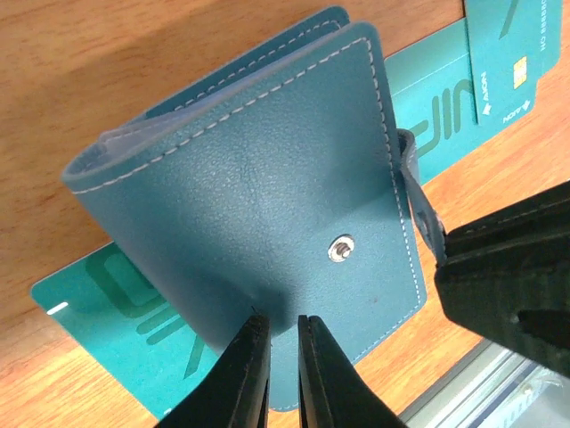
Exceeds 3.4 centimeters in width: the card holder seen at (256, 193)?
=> Yes
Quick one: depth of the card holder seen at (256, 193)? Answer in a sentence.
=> From where the picture was taken, the card holder seen at (256, 193) is about 7.8 centimeters away.
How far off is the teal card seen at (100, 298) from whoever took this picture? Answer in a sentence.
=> The range from the camera to the teal card seen at (100, 298) is 9.1 centimeters.
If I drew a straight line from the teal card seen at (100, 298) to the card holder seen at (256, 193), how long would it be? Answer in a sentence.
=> distance from the teal card seen at (100, 298) to the card holder seen at (256, 193) is roughly 5.2 centimeters
